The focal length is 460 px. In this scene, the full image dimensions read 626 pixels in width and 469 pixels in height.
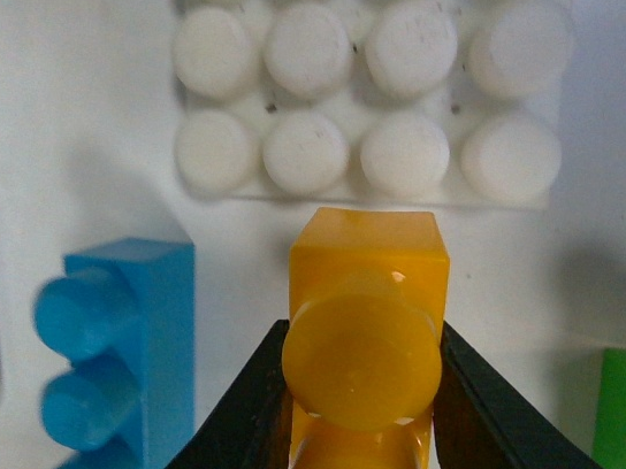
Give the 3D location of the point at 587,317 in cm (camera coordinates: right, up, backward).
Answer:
(9.9, -3.0, -16.3)

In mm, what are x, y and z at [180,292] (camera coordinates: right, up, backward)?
(-53, -23, -184)

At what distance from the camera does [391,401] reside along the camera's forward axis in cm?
7.3

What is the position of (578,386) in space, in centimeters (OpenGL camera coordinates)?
(9.9, -5.7, -16.7)

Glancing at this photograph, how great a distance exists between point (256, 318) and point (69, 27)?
146 mm

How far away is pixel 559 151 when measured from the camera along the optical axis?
139mm

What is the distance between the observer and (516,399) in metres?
0.07

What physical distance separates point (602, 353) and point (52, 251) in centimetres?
23.5

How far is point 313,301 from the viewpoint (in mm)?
76

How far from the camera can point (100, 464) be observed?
160 millimetres

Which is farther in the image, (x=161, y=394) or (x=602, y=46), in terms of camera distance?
(x=161, y=394)

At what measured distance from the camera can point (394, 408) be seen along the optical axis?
0.07 meters

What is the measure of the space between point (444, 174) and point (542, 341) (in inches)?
3.02

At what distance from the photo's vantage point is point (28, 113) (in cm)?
20.8

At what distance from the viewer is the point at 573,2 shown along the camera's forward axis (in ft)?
0.49

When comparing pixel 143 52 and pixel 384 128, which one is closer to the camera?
pixel 384 128

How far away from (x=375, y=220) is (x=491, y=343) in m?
0.09

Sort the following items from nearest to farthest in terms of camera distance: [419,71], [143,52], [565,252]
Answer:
[419,71]
[565,252]
[143,52]

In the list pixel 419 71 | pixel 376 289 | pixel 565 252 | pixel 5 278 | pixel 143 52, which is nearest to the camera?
pixel 376 289

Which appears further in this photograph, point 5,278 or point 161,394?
point 5,278

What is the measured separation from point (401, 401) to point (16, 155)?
21.5cm

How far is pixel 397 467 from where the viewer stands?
0.264 feet

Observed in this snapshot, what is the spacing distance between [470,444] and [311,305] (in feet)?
0.12
